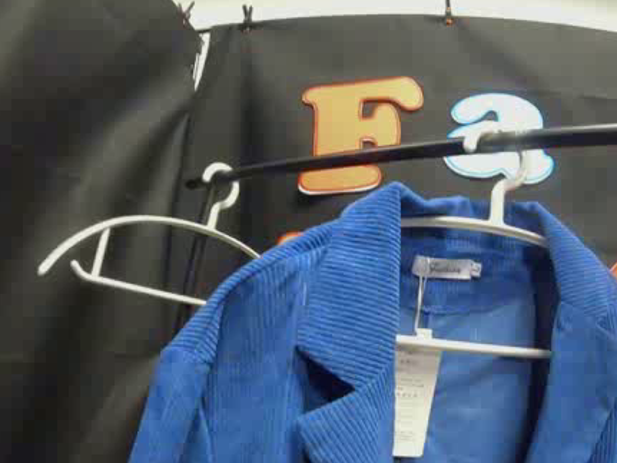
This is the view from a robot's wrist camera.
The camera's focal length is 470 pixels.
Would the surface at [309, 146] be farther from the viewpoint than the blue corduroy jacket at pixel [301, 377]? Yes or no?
yes
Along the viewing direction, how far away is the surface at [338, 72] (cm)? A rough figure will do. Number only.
101
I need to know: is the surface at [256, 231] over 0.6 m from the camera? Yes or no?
yes
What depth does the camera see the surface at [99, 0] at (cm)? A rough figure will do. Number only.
72
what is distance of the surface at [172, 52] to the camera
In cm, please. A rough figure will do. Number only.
101
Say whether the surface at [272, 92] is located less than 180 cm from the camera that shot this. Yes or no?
yes
